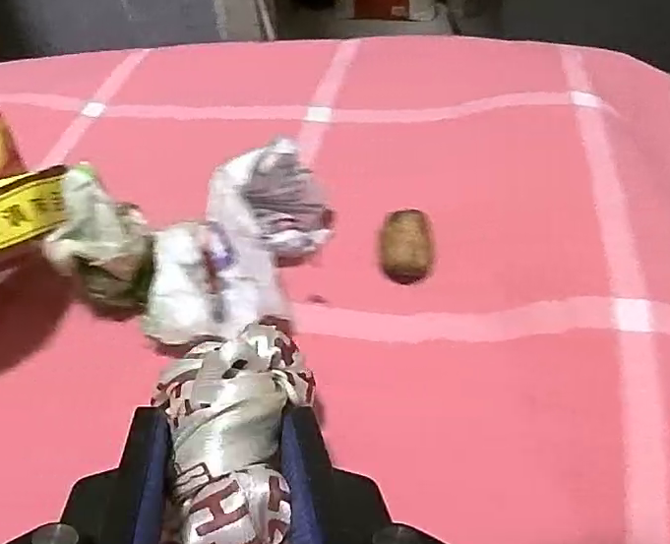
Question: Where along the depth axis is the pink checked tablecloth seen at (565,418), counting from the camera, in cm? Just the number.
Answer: 12.3

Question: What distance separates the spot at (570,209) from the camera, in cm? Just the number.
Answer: 16.8

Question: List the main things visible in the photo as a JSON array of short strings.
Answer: ["pink cloth", "gripper jaws", "bundled white fabric with dark red markings", "crumpled white items", "crumpled green and white item", "small brown oval object", "yellow and black item"]

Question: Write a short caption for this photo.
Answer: Gripper holding a fabric bundle above a cluttered cloth

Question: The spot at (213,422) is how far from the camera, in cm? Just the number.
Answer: 11.1

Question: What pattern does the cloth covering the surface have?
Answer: Pale crossing lines with white squares where they meet

